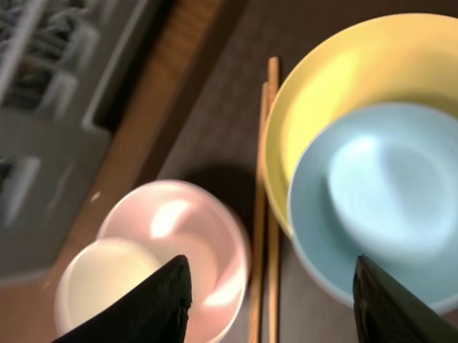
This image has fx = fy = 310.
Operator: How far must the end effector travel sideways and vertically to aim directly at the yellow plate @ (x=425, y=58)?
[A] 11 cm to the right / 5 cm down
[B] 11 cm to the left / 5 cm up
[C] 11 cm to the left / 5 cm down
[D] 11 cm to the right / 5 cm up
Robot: D
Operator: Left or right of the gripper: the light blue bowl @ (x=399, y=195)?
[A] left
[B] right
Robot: B
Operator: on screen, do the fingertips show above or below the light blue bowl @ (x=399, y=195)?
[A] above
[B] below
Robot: B
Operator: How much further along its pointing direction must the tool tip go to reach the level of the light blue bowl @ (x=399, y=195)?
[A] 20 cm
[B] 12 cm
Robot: B
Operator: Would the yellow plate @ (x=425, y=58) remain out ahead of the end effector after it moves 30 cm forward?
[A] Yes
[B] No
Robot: B
